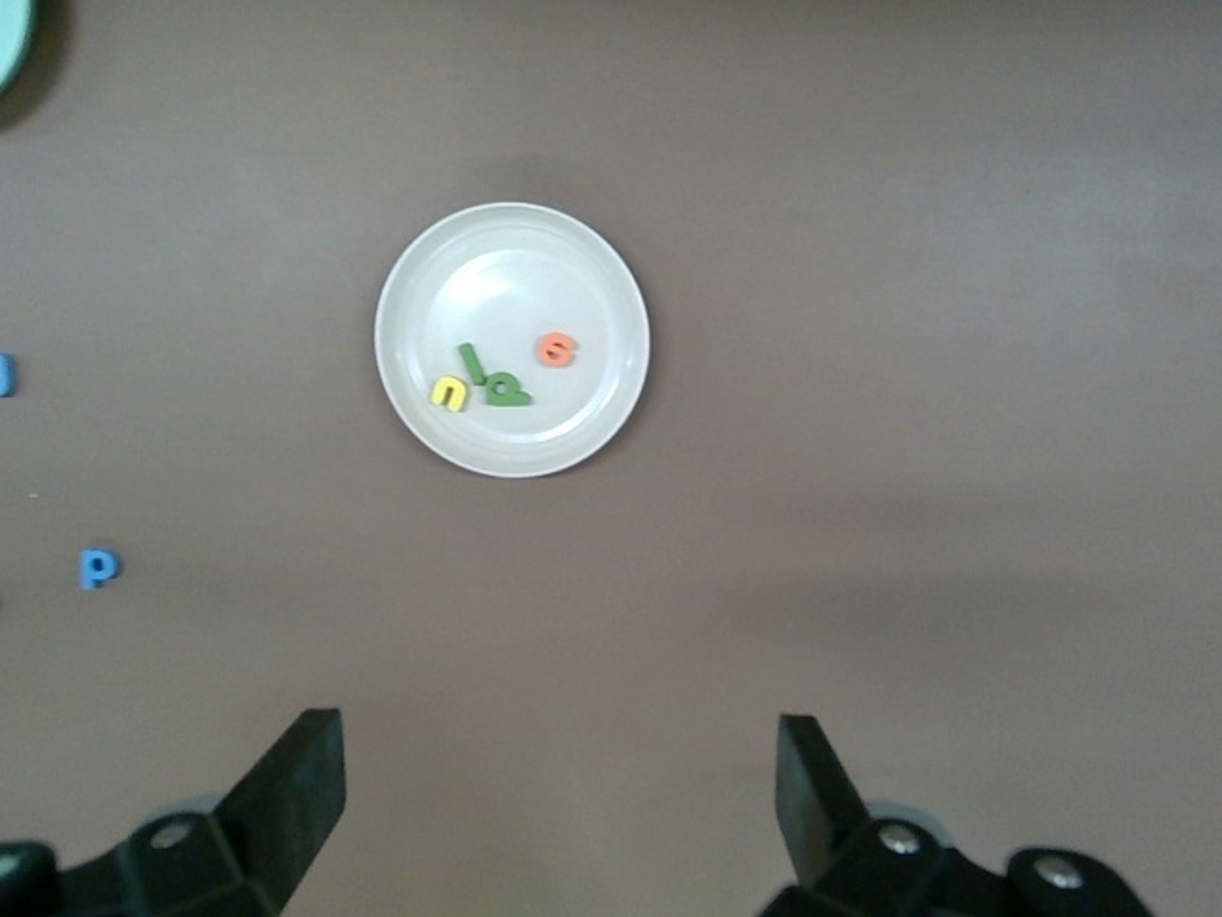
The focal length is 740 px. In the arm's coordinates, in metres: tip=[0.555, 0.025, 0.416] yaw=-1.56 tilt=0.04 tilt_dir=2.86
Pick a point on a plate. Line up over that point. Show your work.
Plate: at (510, 329)
Where the gripper would land: (602, 455)
Offset right in the image ~ -0.068 m
Offset up in the image ~ 0.098 m
Image right, in the arm's axes = (cos(yaw), sin(yaw)) = (cos(-1.56), sin(-1.56)) = (0.011, -1.000)
Image up, in the arm's axes = (-sin(yaw), cos(yaw)) = (1.000, 0.011)
Move = offset right * image right + offset up * image up = -0.068 * (0.011, -1.000) + 0.098 * (1.000, 0.011) = (0.097, 0.069) m
Goal = tip + move = (0.555, 0.025) + (0.097, 0.069) = (0.652, 0.094) m
Distance to move = sqrt(0.097**2 + 0.069**2) = 0.119 m
Already lined up (within 0.02 m)? 0.119 >= 0.02, so no
